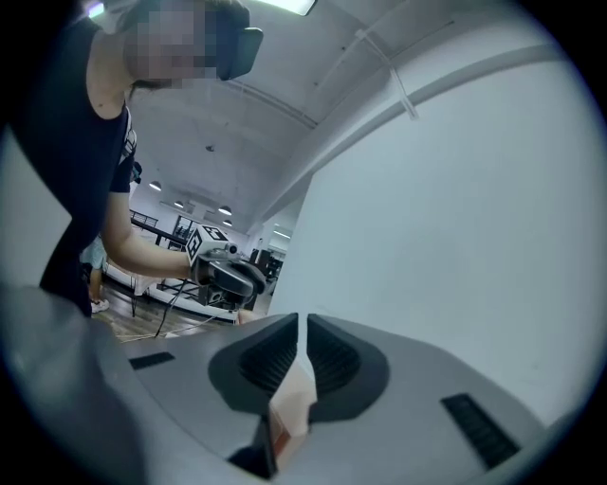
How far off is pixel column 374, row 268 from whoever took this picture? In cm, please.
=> 47
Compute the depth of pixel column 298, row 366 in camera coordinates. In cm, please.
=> 53
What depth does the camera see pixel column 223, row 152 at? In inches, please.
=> 133
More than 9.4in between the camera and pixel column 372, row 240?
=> Yep
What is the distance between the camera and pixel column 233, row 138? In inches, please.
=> 113
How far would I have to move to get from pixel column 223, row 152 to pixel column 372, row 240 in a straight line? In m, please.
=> 4.68
